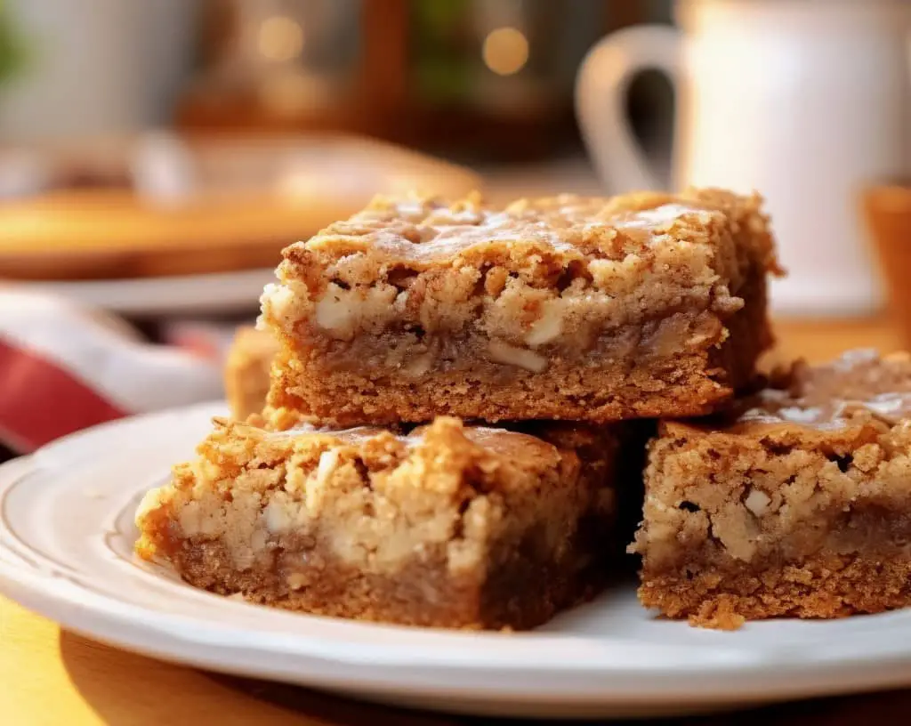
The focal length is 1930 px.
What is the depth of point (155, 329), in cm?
66.6
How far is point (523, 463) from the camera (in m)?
0.405
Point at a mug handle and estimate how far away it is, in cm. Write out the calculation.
Position in the image: (610, 100)
Edges: (608, 189), (636, 27)
Span in pixels = √((636 - 608)² + (189 - 27)²) = 164 px
Physical span ≈ 6.0 cm
Distance = focal length · physical span / span in pixels = 1930 · 6.0 / 164 = 70.6 cm
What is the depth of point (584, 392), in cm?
43.4
